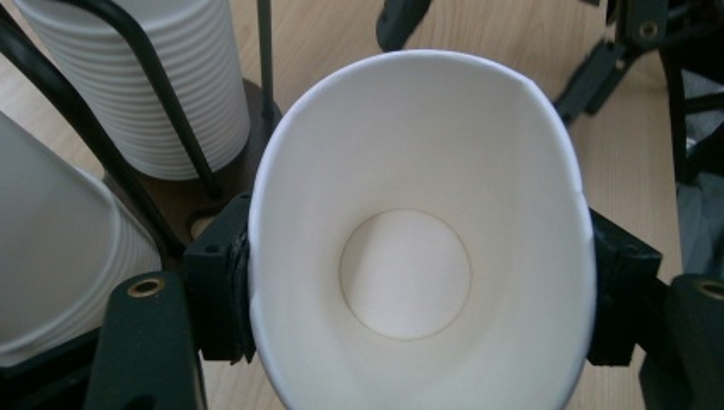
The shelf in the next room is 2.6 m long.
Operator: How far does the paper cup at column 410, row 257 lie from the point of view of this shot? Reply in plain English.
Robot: 0.151 metres from the camera.
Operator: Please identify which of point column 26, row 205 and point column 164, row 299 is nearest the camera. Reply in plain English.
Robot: Going with point column 164, row 299.
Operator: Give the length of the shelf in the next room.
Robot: The shelf in the next room is 2.6 m long.
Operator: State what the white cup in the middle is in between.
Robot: The white cup is between the two dark jaws of the gripper.
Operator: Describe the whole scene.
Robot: A view from above looks down into an empty white cup squeezed by a dark gripper. Stacked white cups and a dark wire holder are on the left, over a light wood-grain surface. More dark mechanical parts are visible at the upper right.
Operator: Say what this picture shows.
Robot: A robotic gripper holds an empty white paper cup above a light wooden surface, with stacks of white cups off to the left.
